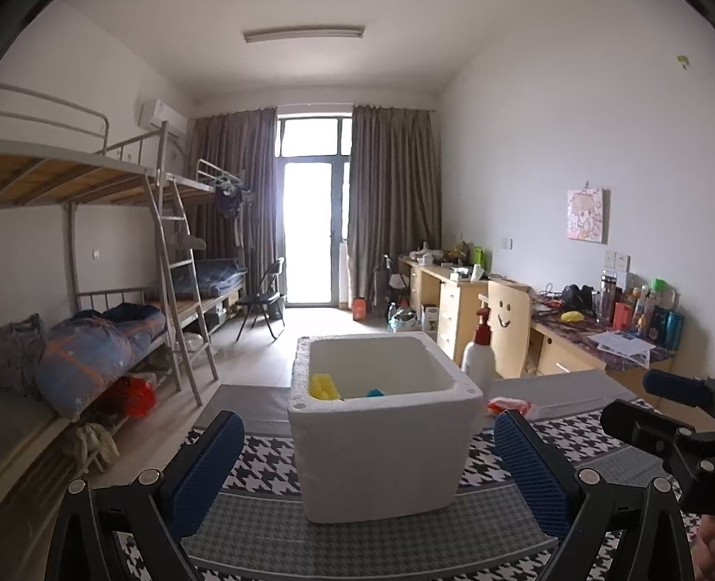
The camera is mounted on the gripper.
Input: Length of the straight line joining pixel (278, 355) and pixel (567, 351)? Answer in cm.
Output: 219.3
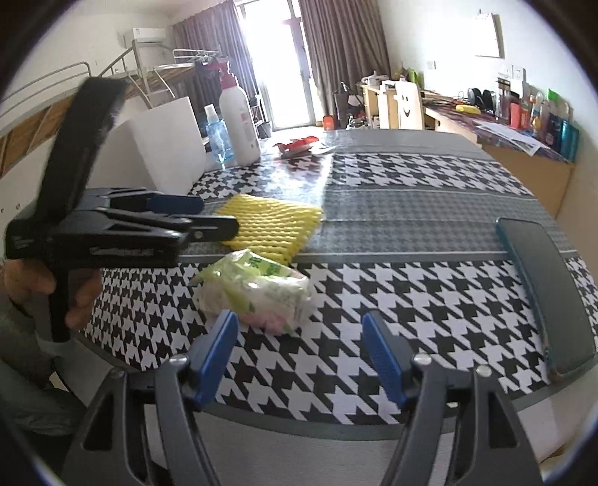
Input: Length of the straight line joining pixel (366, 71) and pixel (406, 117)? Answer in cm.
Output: 262.3
